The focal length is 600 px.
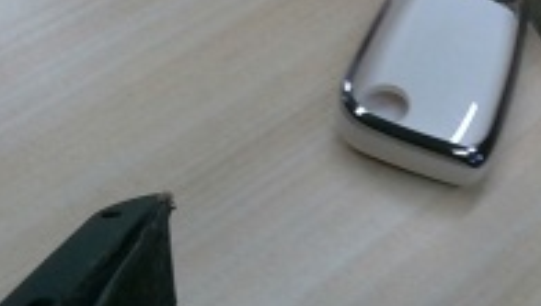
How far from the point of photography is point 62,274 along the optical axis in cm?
7.5

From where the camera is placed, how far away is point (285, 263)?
0.461ft

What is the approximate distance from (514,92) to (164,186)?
9.8cm

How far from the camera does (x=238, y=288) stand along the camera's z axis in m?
0.14

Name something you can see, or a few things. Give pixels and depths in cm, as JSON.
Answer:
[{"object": "white key fob", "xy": [431, 64], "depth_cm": 15.5}]

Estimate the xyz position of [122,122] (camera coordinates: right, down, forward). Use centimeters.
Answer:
(-3.9, -0.8, 16.7)

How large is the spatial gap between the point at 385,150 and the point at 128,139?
6.8 cm

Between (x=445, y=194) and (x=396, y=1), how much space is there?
0.189ft

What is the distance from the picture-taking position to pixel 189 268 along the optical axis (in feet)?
0.47

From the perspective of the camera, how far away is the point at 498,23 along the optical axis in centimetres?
16.1

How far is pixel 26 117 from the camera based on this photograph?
0.564ft

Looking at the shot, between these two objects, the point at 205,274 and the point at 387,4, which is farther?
the point at 387,4

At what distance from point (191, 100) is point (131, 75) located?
0.80 inches

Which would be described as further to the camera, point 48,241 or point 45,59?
point 45,59

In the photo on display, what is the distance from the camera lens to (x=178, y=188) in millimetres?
155

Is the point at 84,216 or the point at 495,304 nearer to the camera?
the point at 495,304

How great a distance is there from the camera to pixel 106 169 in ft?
0.53

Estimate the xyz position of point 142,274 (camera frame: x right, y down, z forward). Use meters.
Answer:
(-0.018, 0.018, 0.088)
